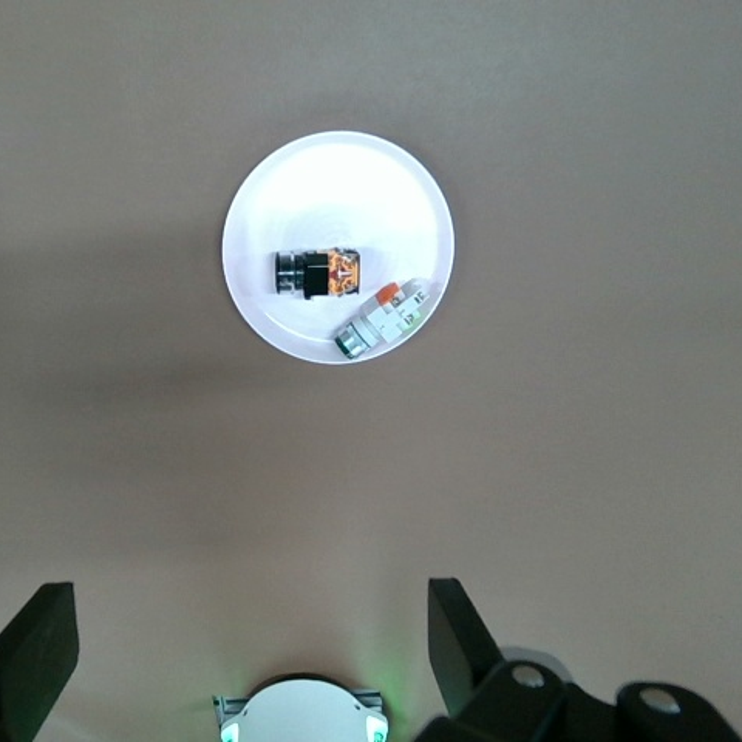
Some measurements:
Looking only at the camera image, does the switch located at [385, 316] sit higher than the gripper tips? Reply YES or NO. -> YES.
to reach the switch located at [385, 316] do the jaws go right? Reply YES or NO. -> YES
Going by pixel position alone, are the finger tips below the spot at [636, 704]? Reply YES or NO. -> NO.
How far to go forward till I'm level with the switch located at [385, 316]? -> Around 320 millimetres forward.
